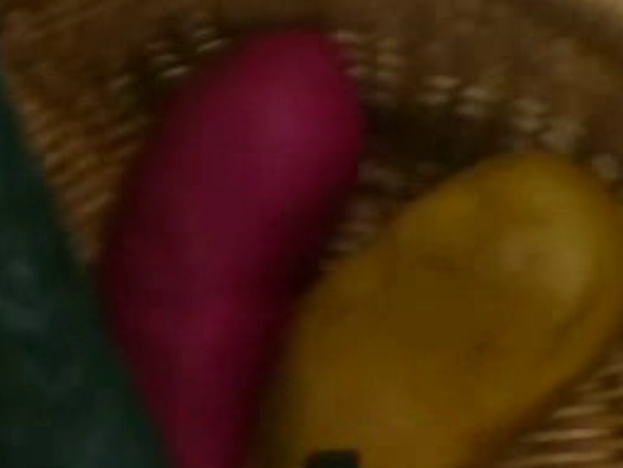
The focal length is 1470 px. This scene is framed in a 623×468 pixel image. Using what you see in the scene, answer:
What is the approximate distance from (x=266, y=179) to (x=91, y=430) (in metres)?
0.064

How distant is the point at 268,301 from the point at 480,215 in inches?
2.24

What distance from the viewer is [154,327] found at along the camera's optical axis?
0.313 metres

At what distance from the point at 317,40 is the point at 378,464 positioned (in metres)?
0.097

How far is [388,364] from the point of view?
0.933 ft

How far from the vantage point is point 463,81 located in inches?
12.92

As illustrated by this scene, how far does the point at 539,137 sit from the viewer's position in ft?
1.061

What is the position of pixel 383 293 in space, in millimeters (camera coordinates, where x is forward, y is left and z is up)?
(288, -14, -12)

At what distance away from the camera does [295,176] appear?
31.5 centimetres

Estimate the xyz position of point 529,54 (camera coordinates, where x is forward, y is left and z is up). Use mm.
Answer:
(306, -46, 38)

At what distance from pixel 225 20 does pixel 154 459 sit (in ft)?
0.332

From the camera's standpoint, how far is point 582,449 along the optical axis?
32.5 cm

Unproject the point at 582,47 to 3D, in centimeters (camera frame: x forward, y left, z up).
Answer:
(29.0, -5.4, 3.7)

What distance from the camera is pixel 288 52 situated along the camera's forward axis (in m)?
0.321

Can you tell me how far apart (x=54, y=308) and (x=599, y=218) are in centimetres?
10.7

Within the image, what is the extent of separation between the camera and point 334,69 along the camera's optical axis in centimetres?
32.2

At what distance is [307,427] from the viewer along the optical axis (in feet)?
0.953
